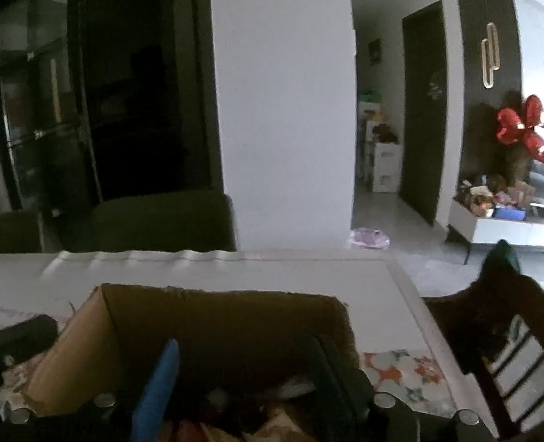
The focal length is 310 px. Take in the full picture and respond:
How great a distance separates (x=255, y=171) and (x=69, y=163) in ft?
3.54

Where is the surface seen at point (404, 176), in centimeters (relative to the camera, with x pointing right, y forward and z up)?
(150.1, 320.6, 53.4)

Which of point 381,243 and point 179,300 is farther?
point 381,243

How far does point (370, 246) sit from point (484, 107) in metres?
1.57

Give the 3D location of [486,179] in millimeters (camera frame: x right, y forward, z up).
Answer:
(1734, 2010, 393)

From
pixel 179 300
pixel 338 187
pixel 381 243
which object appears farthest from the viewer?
pixel 381 243

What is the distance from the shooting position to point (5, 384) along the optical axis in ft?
0.88

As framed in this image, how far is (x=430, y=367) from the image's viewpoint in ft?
1.11

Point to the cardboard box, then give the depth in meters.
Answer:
(220, 314), 0.260 meters

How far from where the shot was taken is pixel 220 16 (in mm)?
1079

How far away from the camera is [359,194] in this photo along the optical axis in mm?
3388

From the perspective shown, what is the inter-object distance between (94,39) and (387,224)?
2.63 meters

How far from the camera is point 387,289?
507 millimetres

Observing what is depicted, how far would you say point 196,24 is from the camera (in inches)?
46.06

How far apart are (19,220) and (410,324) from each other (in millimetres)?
1015

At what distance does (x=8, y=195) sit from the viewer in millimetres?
1453

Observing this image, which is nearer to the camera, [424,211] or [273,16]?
[273,16]

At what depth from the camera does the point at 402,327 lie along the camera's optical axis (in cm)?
41.5
